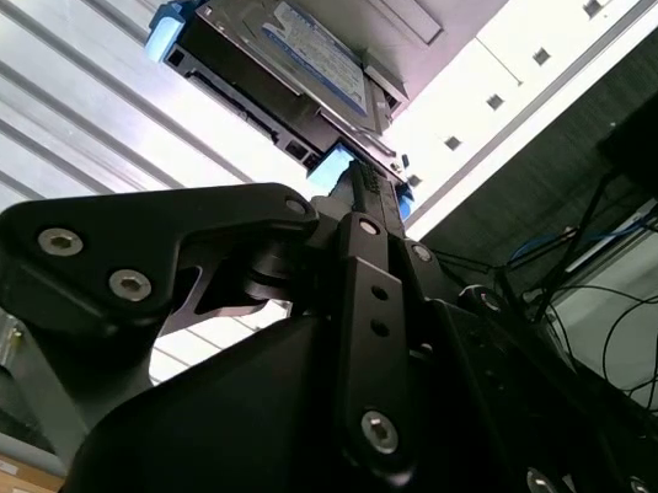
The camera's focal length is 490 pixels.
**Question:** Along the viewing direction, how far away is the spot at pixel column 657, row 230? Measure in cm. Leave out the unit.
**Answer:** 117.5

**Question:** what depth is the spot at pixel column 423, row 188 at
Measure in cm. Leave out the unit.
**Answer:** 37.0

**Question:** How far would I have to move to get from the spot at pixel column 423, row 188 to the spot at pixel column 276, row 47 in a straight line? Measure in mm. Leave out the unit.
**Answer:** 205

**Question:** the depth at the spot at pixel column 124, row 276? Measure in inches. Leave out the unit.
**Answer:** 3.0

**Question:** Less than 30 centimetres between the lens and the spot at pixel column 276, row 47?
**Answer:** Yes

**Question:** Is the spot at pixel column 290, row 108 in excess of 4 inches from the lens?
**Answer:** Yes

